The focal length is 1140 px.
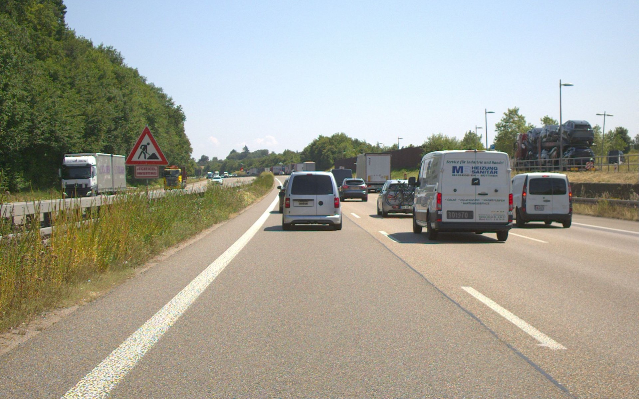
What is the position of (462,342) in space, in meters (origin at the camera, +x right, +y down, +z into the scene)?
(1.38, 1.40, 10.85)

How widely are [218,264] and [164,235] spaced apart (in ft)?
12.0

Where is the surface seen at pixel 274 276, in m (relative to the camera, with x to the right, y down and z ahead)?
(-0.68, 1.27, 17.98)

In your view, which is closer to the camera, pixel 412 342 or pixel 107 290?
pixel 412 342

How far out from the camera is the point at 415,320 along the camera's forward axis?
41.3ft

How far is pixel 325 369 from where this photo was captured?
9.32m

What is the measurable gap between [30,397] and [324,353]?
3.00 meters

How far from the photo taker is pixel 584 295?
612 inches

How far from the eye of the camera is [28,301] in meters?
12.9

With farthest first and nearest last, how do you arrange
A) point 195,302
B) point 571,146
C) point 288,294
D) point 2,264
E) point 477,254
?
point 571,146 → point 477,254 → point 288,294 → point 195,302 → point 2,264

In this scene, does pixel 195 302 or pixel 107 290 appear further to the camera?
pixel 107 290

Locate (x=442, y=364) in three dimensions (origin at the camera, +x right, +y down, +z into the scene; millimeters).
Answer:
(1051, 1418, 9597)

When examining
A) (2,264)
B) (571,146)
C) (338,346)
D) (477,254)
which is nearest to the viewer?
(338,346)

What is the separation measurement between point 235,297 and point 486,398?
7.15 m

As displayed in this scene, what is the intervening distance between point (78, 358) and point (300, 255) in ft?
43.2

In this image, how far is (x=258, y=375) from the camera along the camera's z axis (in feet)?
29.4

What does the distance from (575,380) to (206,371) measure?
9.57ft

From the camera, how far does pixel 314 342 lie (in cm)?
1078

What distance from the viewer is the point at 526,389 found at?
8553mm

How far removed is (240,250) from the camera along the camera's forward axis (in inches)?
956

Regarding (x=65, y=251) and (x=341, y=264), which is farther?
(x=341, y=264)

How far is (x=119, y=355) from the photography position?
32.4 feet

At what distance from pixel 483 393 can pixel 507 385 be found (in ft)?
1.20
